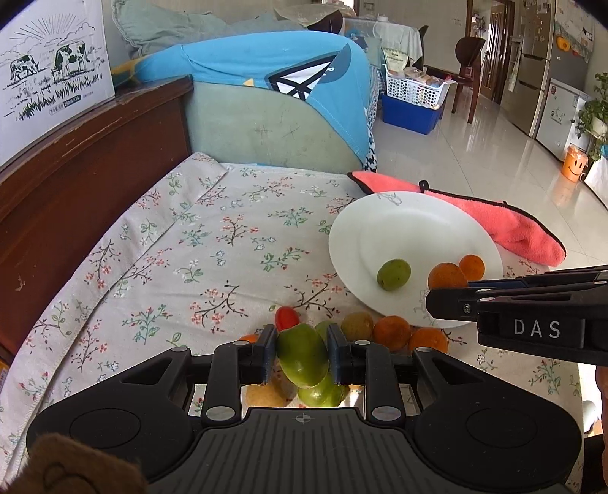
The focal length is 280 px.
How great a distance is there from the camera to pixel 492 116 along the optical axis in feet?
7.69

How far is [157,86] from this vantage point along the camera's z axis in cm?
30.9

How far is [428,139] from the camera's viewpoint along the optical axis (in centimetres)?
148.6

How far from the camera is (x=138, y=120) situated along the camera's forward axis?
0.30 m

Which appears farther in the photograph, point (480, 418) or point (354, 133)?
point (354, 133)

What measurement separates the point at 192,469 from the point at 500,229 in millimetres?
397

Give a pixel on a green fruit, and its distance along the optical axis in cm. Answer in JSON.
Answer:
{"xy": [302, 353], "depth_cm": 13.5}

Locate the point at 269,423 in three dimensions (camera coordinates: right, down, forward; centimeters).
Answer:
(-0.8, 3.7, 5.7)

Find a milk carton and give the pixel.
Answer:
(50, 64)

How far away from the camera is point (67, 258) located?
23.4 centimetres

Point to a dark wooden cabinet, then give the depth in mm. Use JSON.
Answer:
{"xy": [75, 170], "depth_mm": 224}

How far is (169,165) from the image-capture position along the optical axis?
0.41 metres

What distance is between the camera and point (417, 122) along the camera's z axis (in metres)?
1.52

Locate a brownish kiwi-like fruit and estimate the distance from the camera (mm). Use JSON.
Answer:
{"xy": [358, 325], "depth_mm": 217}

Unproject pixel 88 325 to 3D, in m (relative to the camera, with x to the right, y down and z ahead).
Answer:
(-0.233, 0.068, 0.236)

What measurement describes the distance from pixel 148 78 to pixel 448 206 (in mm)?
549

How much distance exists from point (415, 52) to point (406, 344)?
251.7cm

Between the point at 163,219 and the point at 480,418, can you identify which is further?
the point at 163,219

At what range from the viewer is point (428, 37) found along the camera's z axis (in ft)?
7.99

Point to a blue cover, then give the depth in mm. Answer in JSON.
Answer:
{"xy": [266, 76], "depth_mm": 361}

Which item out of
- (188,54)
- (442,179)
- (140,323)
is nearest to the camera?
(140,323)

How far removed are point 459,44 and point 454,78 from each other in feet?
1.58
